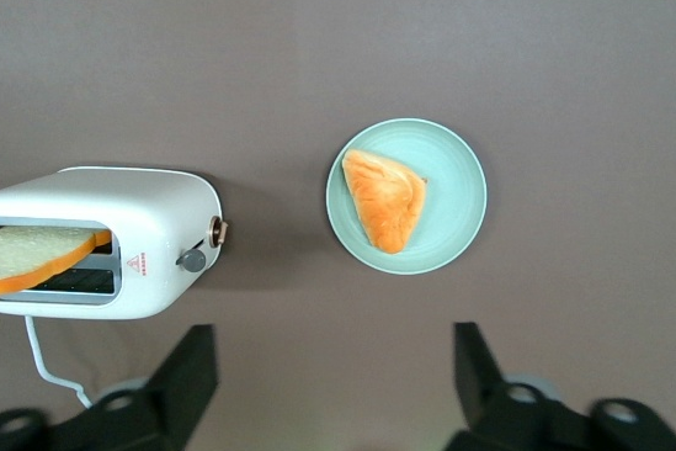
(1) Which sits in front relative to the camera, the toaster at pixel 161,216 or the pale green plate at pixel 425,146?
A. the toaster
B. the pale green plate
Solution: A
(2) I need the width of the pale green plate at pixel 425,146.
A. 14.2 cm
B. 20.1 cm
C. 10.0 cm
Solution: B
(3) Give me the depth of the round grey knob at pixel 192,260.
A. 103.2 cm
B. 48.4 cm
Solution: B
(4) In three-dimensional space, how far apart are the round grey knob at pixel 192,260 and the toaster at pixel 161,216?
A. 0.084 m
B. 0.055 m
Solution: B
